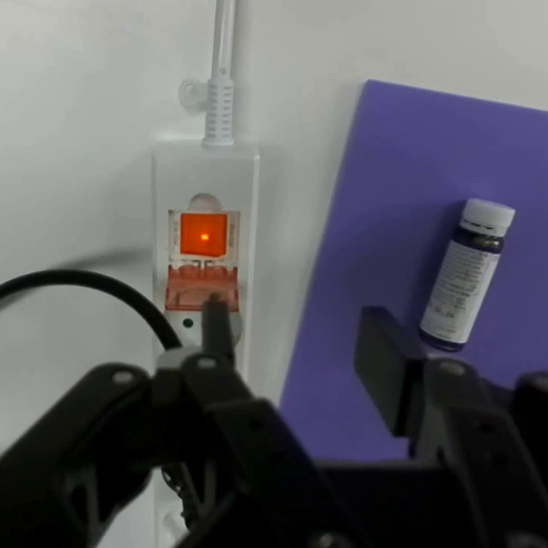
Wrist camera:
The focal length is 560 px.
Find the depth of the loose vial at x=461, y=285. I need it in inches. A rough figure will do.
roughly 11 in

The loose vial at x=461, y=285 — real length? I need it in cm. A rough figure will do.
roughly 8 cm

